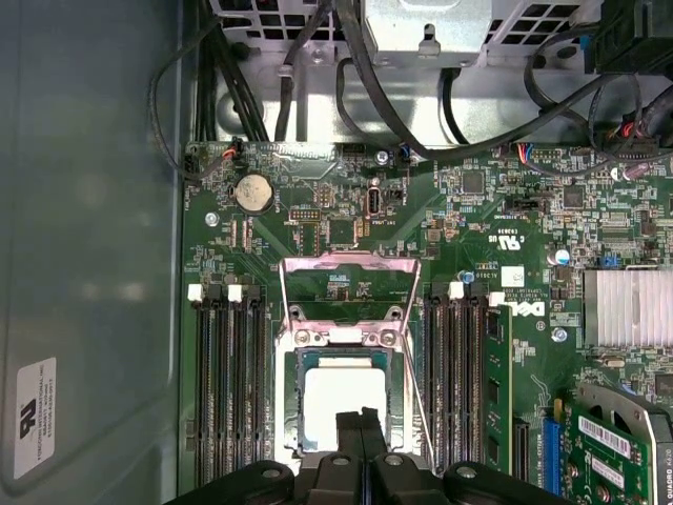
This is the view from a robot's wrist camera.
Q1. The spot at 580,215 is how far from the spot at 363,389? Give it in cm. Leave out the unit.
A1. 15.8

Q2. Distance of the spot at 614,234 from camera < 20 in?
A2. Yes

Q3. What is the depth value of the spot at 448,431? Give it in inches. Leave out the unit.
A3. 9.0

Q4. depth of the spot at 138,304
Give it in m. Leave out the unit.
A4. 0.184

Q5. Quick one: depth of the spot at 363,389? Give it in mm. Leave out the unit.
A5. 221

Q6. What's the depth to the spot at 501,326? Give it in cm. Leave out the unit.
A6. 20.8

